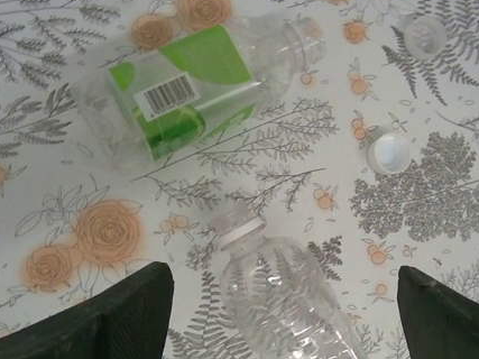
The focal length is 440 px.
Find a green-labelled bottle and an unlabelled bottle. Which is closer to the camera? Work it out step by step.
Green-labelled bottle: at (189, 88), depth ≈ 25.2 cm
Unlabelled bottle: at (301, 333), depth ≈ 31.8 cm
Compare the depths: 25.2 < 31.8
Closer to the camera: green-labelled bottle
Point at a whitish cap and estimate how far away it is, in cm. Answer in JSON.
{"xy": [235, 232], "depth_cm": 26.9}
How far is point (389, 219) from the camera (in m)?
0.342
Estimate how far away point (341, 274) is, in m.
0.329
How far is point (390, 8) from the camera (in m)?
0.354
